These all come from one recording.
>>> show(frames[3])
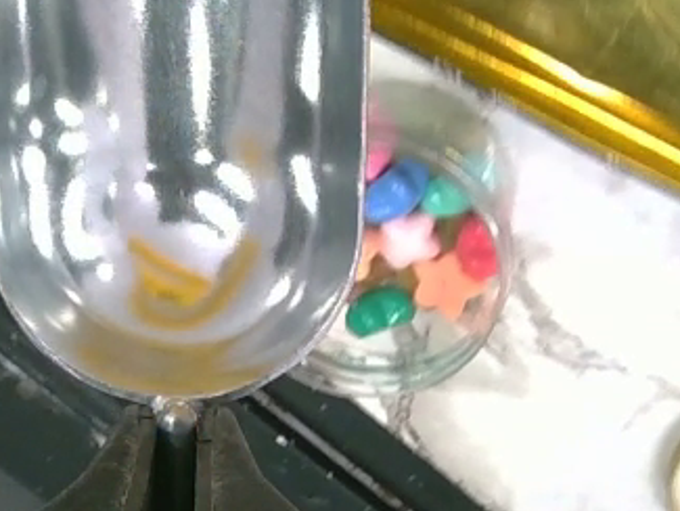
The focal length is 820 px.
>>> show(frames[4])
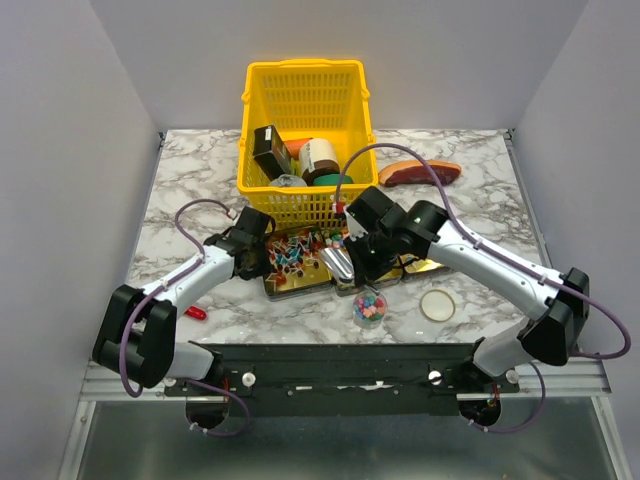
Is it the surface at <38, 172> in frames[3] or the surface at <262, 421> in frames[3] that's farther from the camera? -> the surface at <262, 421> in frames[3]
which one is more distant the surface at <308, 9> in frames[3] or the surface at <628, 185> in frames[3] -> the surface at <628, 185> in frames[3]
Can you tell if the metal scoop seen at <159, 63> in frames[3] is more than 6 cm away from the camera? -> yes
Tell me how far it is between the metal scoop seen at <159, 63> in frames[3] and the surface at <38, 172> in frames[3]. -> 2.4 cm
